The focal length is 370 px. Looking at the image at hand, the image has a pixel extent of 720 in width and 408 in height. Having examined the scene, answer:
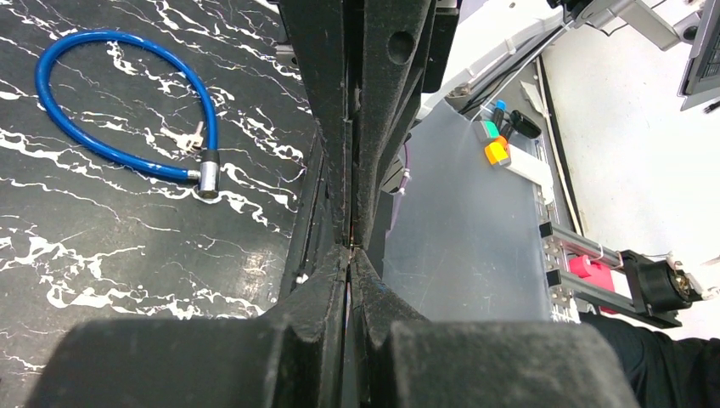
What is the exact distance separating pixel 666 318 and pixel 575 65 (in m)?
2.657

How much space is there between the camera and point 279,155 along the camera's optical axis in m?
0.525

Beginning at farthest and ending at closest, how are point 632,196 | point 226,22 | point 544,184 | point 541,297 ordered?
point 632,196, point 544,184, point 541,297, point 226,22

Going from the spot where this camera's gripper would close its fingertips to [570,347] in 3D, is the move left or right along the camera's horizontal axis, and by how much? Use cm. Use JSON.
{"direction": "right", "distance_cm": 2.1}

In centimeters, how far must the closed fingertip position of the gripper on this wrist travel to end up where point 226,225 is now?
33.3

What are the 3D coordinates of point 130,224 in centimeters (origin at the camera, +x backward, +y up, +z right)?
(-39.3, -1.9, -24.1)

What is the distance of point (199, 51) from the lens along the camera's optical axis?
1.728ft

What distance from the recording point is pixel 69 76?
42.2 centimetres

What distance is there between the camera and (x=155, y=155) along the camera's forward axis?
1.429 feet

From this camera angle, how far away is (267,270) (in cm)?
44.9

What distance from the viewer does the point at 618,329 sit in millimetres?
758

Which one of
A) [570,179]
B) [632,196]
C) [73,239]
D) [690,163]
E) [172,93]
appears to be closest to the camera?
[73,239]

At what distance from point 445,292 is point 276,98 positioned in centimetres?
40.1

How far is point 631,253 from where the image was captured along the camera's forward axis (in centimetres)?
87.1

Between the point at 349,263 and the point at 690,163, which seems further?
the point at 690,163

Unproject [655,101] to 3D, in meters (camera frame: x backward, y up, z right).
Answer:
(-2.203, 0.643, 1.834)

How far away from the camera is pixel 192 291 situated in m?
0.397

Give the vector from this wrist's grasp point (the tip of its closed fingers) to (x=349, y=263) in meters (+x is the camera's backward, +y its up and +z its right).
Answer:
(0.032, 0.000, 0.001)

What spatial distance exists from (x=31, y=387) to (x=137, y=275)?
0.387 feet

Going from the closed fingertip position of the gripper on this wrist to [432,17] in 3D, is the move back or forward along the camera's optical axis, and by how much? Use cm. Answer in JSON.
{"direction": "back", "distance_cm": 2.0}

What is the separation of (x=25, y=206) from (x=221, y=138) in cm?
21.7

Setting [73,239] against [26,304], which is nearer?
[26,304]

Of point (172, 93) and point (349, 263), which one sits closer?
point (349, 263)

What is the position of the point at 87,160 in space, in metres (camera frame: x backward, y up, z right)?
(-0.397, 0.052, -0.291)

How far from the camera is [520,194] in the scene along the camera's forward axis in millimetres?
802

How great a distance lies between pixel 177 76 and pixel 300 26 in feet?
1.499

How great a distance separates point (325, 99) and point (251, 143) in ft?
1.354
